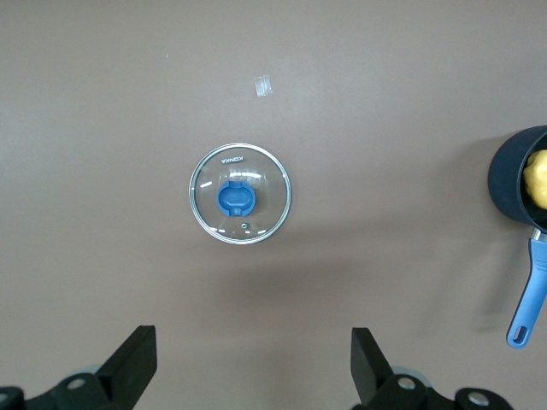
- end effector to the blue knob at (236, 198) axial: 35.6 cm
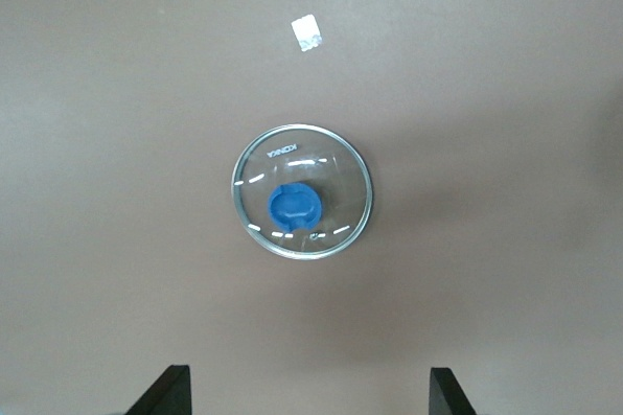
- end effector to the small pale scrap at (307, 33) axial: 28.8 cm
